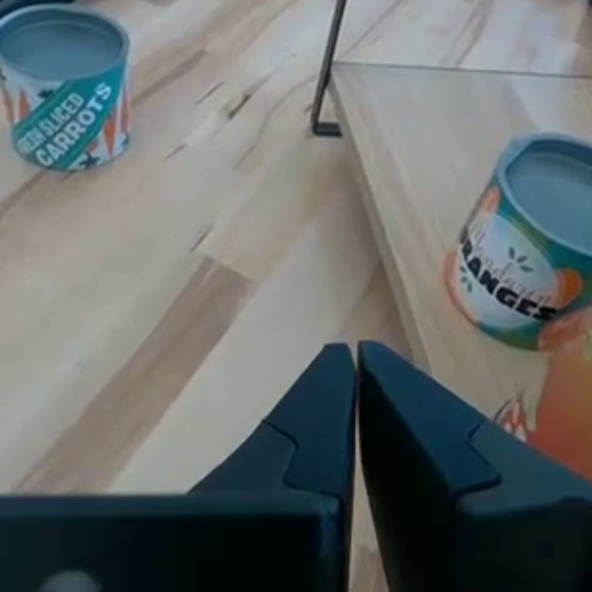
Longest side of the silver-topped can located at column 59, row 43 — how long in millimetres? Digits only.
84
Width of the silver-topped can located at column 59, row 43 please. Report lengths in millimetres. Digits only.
57
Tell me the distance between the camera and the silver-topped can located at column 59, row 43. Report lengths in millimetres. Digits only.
312
